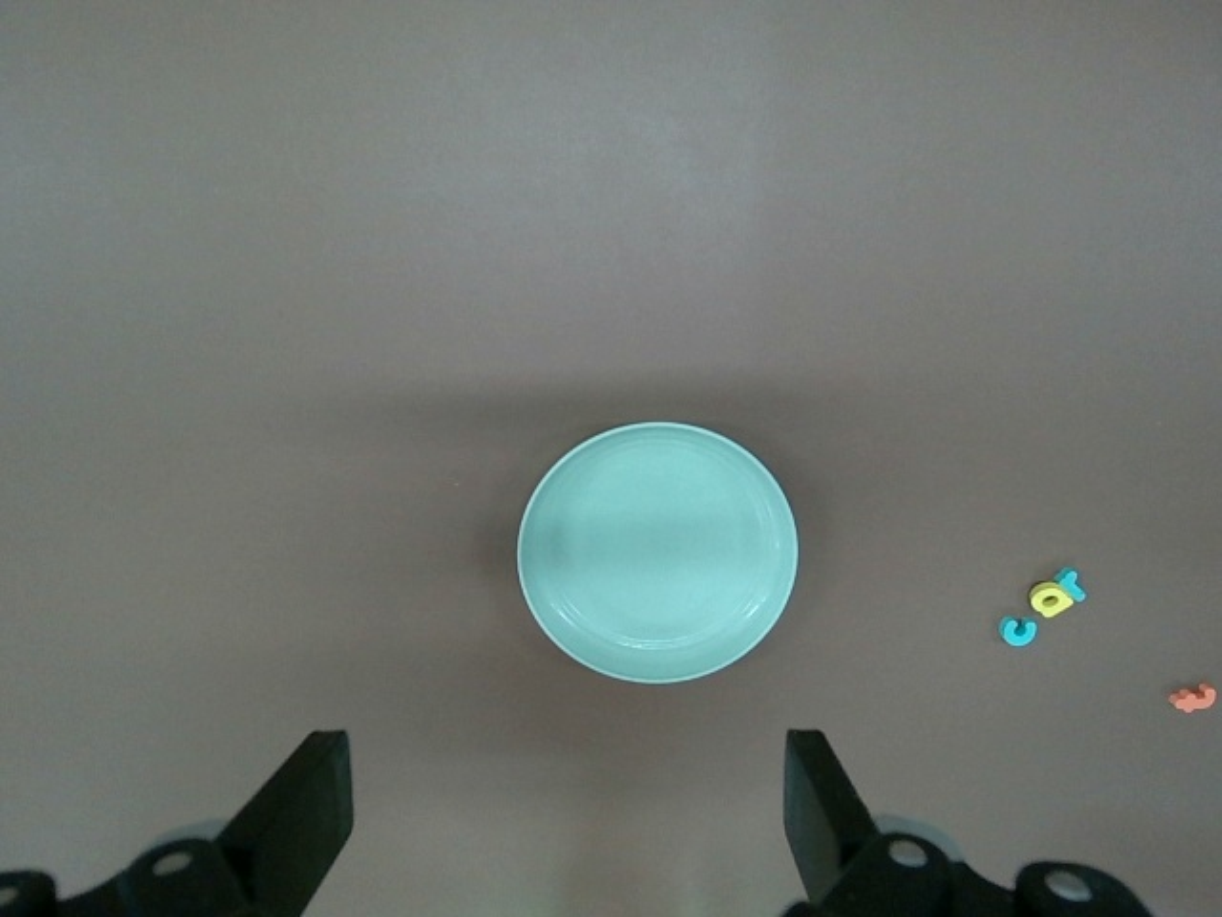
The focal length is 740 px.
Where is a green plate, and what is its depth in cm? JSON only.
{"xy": [659, 533], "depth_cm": 54.2}
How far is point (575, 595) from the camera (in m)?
0.550
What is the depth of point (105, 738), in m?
0.592
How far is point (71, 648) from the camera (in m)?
0.570
